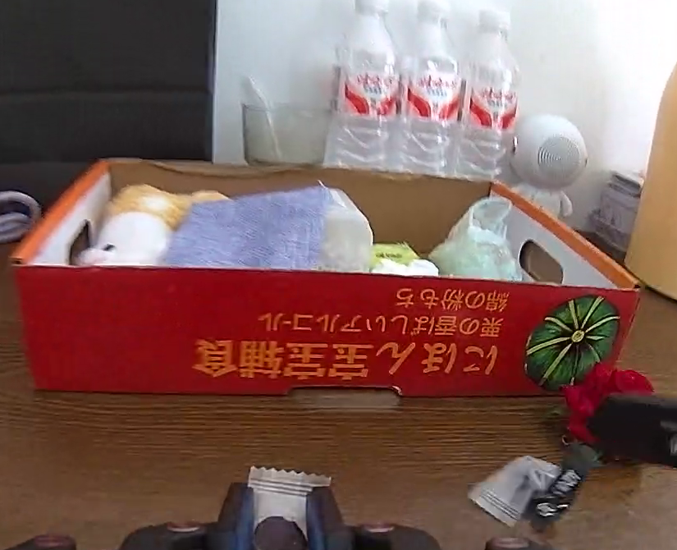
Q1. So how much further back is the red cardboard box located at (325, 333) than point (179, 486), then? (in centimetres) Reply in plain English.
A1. Just about 5.6 centimetres.

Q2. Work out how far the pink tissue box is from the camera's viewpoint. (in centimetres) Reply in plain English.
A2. This photo doesn't show any pink tissue box.

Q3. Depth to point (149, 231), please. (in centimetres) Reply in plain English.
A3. 38.1 centimetres or so.

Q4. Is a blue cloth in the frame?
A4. Yes

